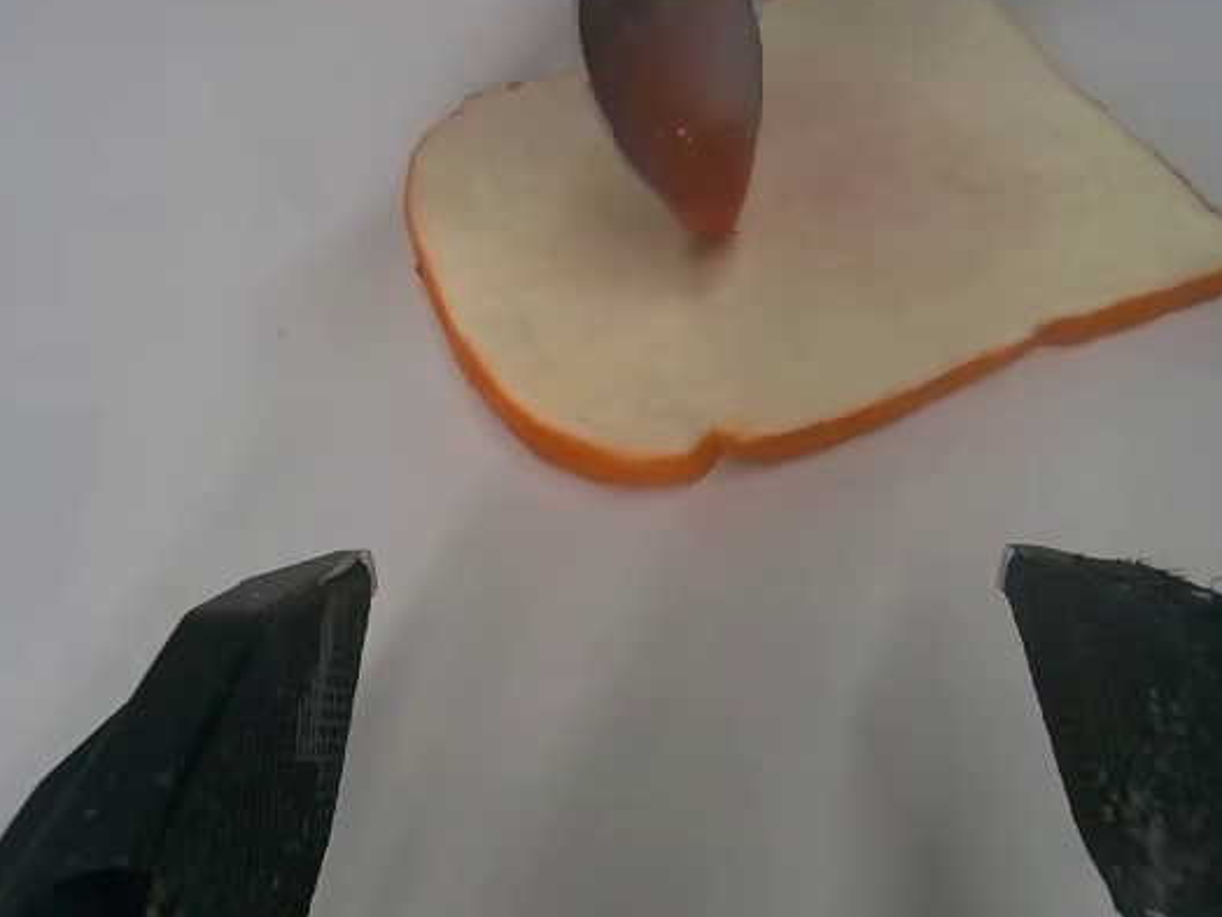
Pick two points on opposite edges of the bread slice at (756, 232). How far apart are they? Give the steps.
True span ≈ 13.9 cm
Opposite edges: (452, 345), (1100, 106)
Apparent span = √((1100 - 452)² + (345 - 106)²) = 691 px
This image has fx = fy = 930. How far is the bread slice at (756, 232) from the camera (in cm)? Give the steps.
Depth = focal length × true span / apparent span = 930 × 13.9 / 691 = 18.7 cm
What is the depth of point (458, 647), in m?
0.147
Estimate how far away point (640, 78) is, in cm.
12.6
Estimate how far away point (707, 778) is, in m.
0.135
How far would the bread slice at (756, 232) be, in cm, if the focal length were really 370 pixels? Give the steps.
Depth = focal length × true span / apparent span = 370 × 13.9 / 691 = 7.4 cm
